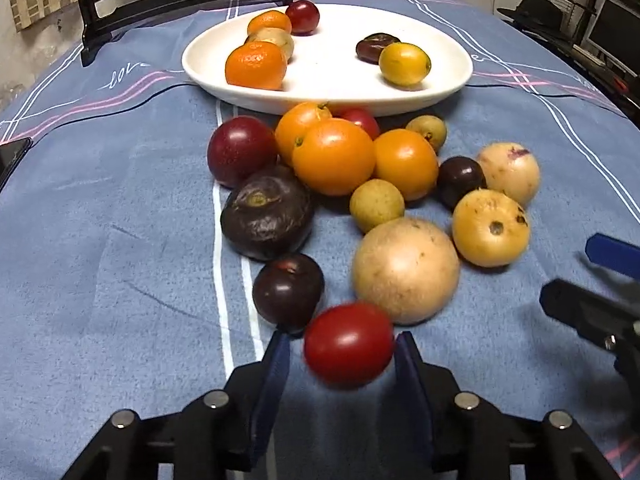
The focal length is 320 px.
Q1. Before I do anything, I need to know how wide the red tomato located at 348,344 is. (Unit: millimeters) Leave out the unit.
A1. 30

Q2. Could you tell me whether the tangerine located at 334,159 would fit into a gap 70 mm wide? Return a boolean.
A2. True

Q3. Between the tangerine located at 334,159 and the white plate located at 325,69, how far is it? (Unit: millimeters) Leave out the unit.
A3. 163

